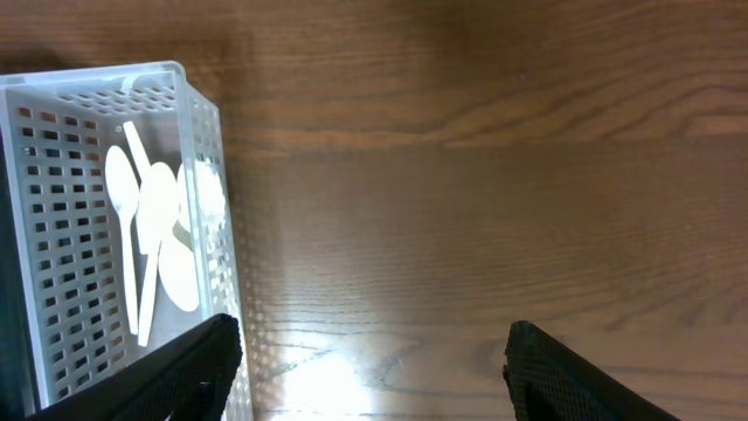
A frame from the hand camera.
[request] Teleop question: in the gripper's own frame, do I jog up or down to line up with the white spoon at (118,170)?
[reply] down
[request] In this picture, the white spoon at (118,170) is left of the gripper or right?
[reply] left
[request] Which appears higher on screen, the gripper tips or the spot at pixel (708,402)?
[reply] the gripper tips
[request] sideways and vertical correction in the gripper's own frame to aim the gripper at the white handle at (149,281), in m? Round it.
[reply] left 0.20 m; down 0.13 m
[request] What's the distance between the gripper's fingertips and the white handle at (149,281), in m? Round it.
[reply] about 0.31 m
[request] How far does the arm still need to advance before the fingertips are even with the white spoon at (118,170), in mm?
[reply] about 234 mm
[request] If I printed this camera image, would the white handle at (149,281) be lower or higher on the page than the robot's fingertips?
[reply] higher
